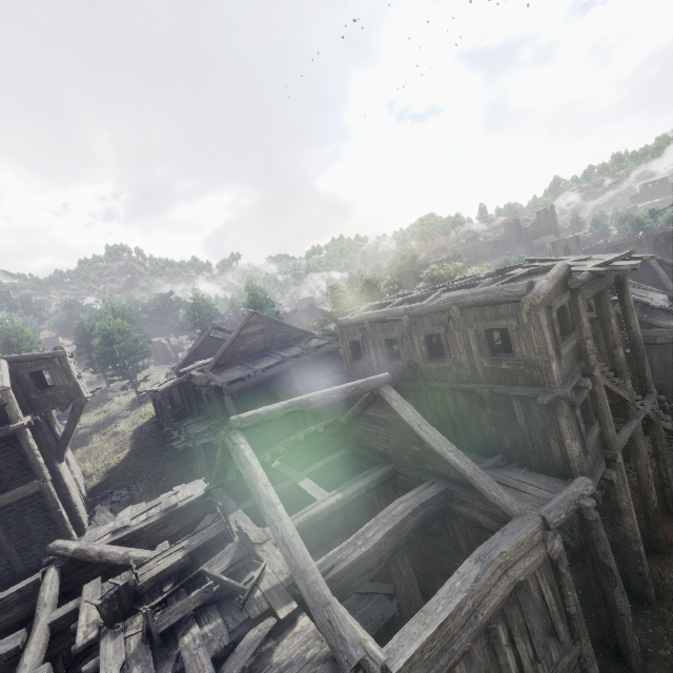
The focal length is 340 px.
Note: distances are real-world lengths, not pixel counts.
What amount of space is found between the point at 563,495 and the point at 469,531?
2544 millimetres

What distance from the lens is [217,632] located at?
6180 millimetres

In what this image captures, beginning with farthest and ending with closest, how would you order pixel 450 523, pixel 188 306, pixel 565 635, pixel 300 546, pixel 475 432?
pixel 188 306
pixel 475 432
pixel 450 523
pixel 565 635
pixel 300 546

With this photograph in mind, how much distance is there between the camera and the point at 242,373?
20688 mm

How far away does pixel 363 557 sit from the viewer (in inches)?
291

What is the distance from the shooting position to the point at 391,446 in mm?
10828

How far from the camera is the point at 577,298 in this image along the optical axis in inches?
389

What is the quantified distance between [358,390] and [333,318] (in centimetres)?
1866

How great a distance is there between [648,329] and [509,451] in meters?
15.3

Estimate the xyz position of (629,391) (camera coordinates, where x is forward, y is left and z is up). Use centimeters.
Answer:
(1153, -1004, -189)

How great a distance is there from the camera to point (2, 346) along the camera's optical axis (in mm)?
31641

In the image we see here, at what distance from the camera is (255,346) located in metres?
23.4

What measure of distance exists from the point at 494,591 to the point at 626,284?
39.5 ft

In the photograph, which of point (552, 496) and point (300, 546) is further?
point (552, 496)

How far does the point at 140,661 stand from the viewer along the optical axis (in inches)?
235

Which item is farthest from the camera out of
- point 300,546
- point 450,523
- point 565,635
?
point 450,523

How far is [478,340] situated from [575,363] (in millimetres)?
2810

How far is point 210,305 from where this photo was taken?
4744 centimetres

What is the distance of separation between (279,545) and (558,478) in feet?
24.5

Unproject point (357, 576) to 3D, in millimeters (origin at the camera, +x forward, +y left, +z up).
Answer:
(7293, -444, -5208)

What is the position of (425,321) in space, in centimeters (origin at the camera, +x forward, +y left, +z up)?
(1187, -313, 54)

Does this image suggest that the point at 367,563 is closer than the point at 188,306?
Yes

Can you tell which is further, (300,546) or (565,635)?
(565,635)
